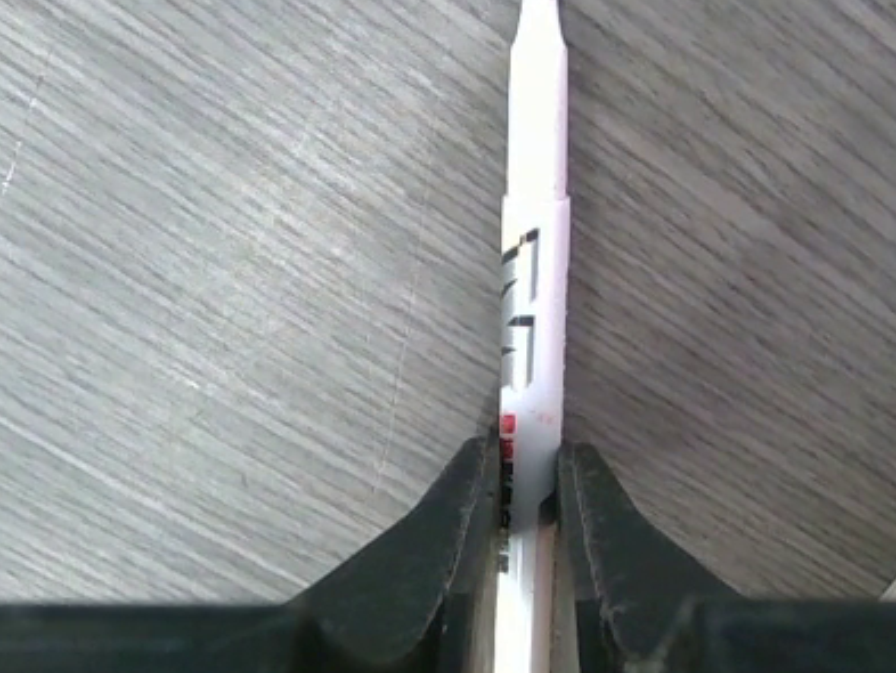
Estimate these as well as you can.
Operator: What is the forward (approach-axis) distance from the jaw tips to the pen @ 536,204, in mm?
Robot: about 18 mm
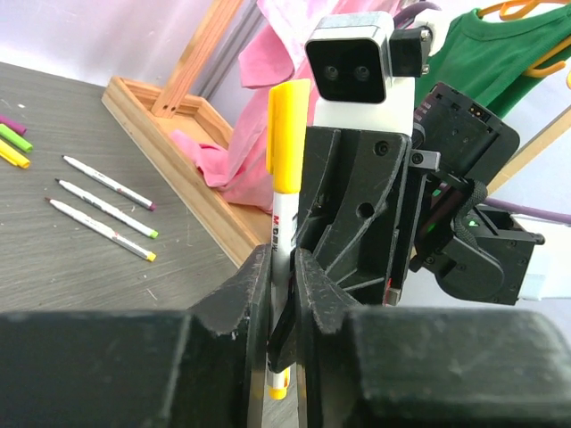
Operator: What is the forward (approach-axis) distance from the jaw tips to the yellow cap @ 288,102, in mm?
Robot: about 24 mm
